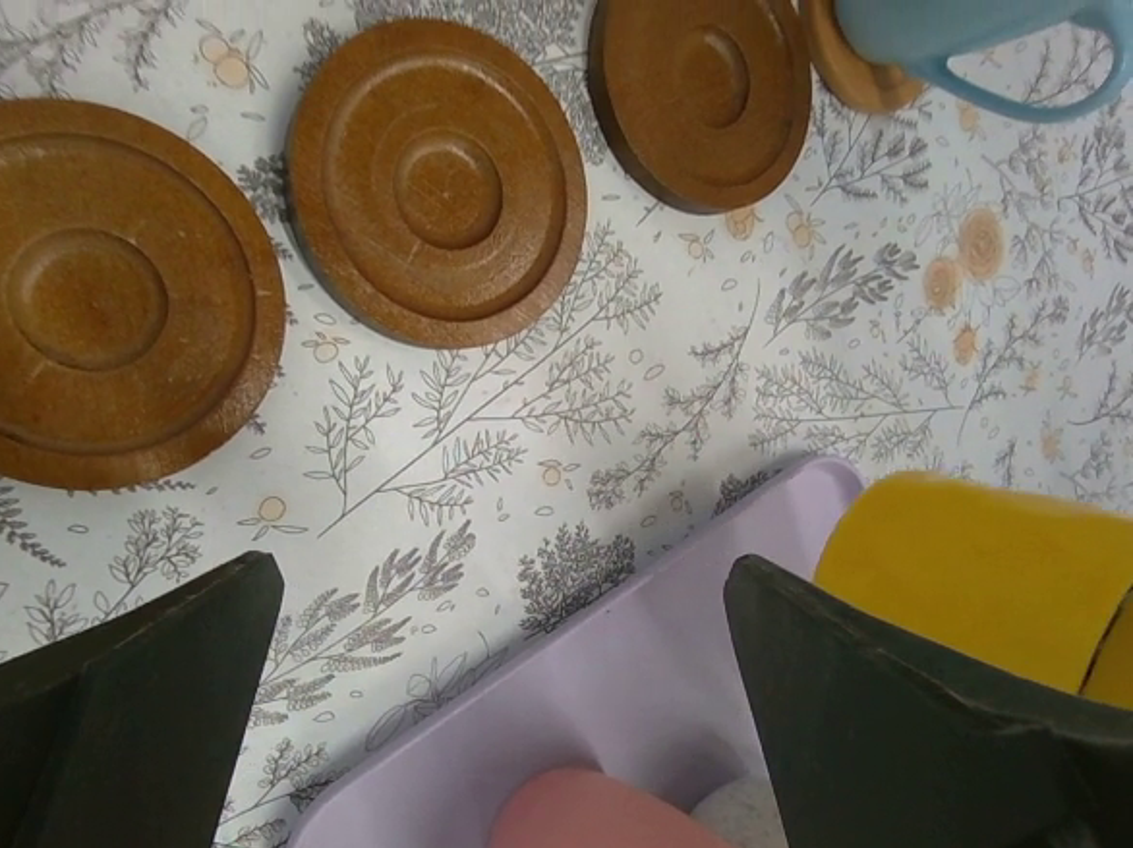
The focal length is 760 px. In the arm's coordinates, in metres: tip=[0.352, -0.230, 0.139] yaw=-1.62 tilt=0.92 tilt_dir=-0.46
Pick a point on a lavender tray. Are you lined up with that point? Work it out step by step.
Lavender tray: at (633, 694)
Spot straight below the gripper: (335, 509)
Error right in the picture ~ 0.126 m
Error up in the picture ~ -0.086 m
Picture right, in the arm's axes = (cos(yaw), sin(yaw)) = (cos(-1.62), sin(-1.62)) = (-0.049, -0.999)
Picture up, in the arm's axes = (-sin(yaw), cos(yaw)) = (0.999, -0.049)
Move = error right * picture right + error up * picture up = 0.126 * (-0.049, -0.999) + (-0.086) * (0.999, -0.049) = (-0.092, -0.122) m
New position = tip + move = (0.352, -0.230) + (-0.092, -0.122) = (0.260, -0.352) m
Distance to move = sqrt((-0.092)**2 + (-0.122)**2) = 0.153 m
Lined up (within 0.02 m)? 0.153 >= 0.02, so no
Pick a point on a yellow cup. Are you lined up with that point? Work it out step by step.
Yellow cup: at (1014, 580)
Spot straight below the gripper: (335, 509)
Error right in the picture ~ 0.150 m
Error up in the picture ~ -0.014 m
Picture right, in the arm's axes = (cos(yaw), sin(yaw)) = (cos(-1.62), sin(-1.62)) = (-0.049, -0.999)
Picture up, in the arm's axes = (-sin(yaw), cos(yaw)) = (0.999, -0.049)
Move = error right * picture right + error up * picture up = 0.150 * (-0.049, -0.999) + (-0.014) * (0.999, -0.049) = (-0.021, -0.149) m
New position = tip + move = (0.352, -0.230) + (-0.021, -0.149) = (0.331, -0.379) m
Distance to move = sqrt((-0.021)**2 + (-0.149)**2) = 0.150 m
Lined up (within 0.02 m)? 0.150 >= 0.02, so no
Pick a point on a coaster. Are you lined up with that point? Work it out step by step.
Coaster: at (439, 188)
Spot straight below the gripper: (335, 509)
Error right in the picture ~ 0.035 m
Error up in the picture ~ 0.112 m
Picture right, in the arm's axes = (cos(yaw), sin(yaw)) = (cos(-1.62), sin(-1.62)) = (-0.049, -0.999)
Picture up, in the arm's axes = (-sin(yaw), cos(yaw)) = (0.999, -0.049)
Move = error right * picture right + error up * picture up = 0.035 * (-0.049, -0.999) + 0.112 * (0.999, -0.049) = (0.110, -0.040) m
New position = tip + move = (0.352, -0.230) + (0.110, -0.040) = (0.462, -0.270) m
Distance to move = sqrt(0.110**2 + (-0.040)**2) = 0.117 m
Lined up (within 0.02 m)? 0.117 >= 0.02, so no
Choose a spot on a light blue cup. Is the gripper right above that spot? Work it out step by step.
Light blue cup: at (911, 33)
Spot straight below the gripper: (335, 509)
Error right in the picture ~ 0.234 m
Error up in the picture ~ 0.197 m
Picture right, in the arm's axes = (cos(yaw), sin(yaw)) = (cos(-1.62), sin(-1.62)) = (-0.049, -0.999)
Picture up, in the arm's axes = (-sin(yaw), cos(yaw)) = (0.999, -0.049)
Move = error right * picture right + error up * picture up = 0.234 * (-0.049, -0.999) + 0.197 * (0.999, -0.049) = (0.185, -0.243) m
New position = tip + move = (0.352, -0.230) + (0.185, -0.243) = (0.537, -0.473) m
Distance to move = sqrt(0.185**2 + (-0.243)**2) = 0.305 m
Lined up (within 0.02 m)? 0.305 >= 0.02, so no
